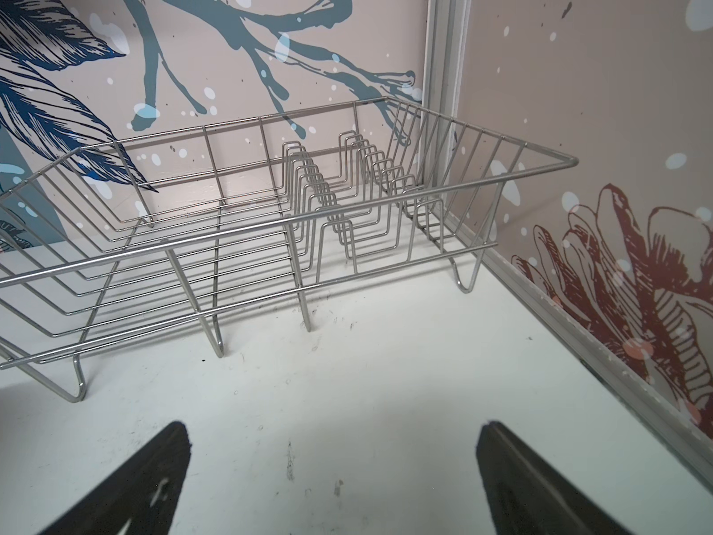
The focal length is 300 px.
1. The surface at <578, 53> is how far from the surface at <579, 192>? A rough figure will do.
115 millimeters
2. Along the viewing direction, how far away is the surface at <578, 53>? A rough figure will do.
284 millimeters
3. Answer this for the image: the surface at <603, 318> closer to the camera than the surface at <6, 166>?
yes
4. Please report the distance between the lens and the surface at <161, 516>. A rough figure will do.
81 millimeters
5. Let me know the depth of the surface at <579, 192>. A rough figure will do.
311 millimeters
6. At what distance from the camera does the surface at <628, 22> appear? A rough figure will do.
246 millimeters
